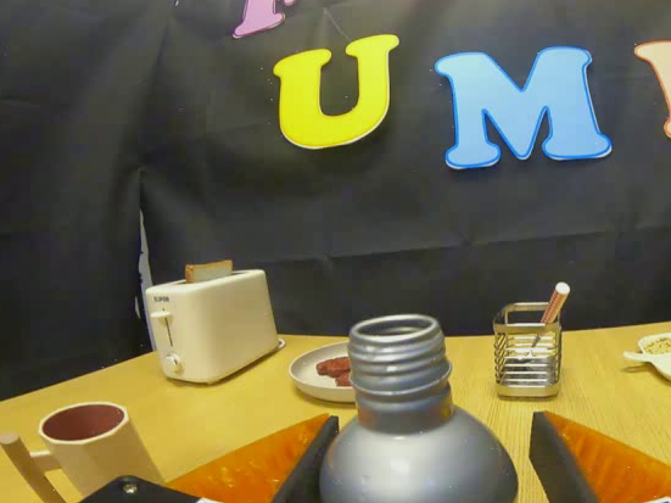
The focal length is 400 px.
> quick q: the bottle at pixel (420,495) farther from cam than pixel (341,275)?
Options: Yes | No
No
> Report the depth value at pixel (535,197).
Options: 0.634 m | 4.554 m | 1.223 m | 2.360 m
0.634 m
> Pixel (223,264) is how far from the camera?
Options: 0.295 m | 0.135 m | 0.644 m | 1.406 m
0.644 m
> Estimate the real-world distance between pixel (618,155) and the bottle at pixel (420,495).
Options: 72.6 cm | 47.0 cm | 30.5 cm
72.6 cm
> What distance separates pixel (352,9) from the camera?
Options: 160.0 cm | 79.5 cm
79.5 cm
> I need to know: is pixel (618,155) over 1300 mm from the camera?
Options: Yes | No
No
